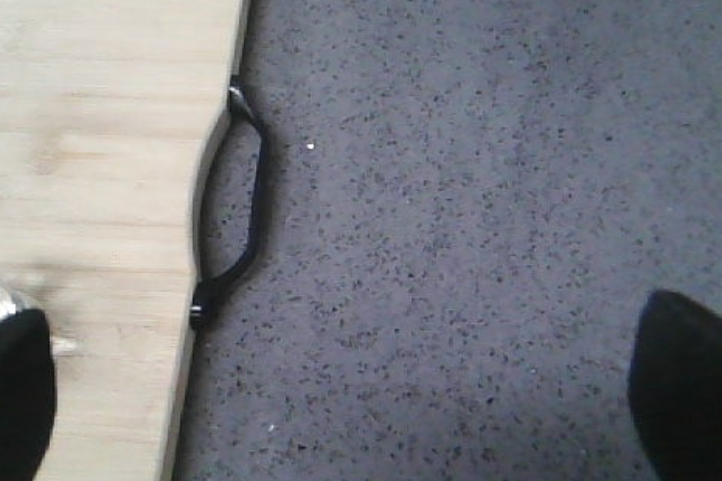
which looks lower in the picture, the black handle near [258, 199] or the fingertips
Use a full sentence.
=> The fingertips are lower in the picture.
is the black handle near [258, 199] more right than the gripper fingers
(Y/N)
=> N
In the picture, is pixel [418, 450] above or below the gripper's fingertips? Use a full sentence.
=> Pixel [418, 450] appears below the gripper's fingertips in the picture.
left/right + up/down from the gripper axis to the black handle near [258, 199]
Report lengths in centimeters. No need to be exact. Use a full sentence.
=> The in-plane displacement from the gripper axis to the black handle near [258, 199] amounts to 4 cm left and 6 cm down.
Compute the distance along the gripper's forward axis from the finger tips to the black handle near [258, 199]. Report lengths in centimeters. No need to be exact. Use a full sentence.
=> Depth-wise, along the approach, the black handle near [258, 199] lies in front of the fingers by 18 cm.
